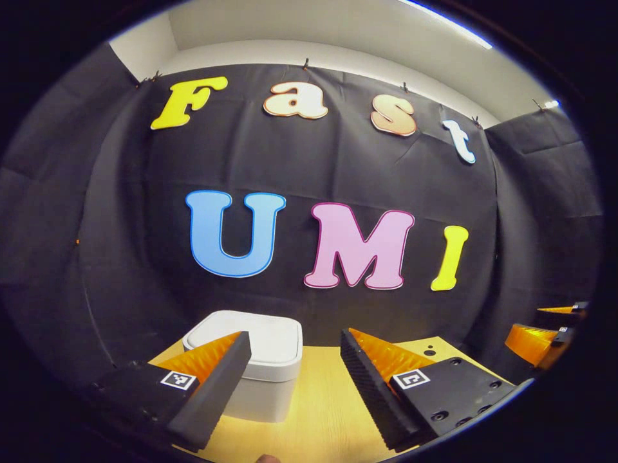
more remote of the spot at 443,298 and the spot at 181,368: The spot at 443,298.
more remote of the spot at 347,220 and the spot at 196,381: The spot at 347,220.
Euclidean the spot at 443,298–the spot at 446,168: 59.7 cm.
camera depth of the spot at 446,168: 63.5 cm.
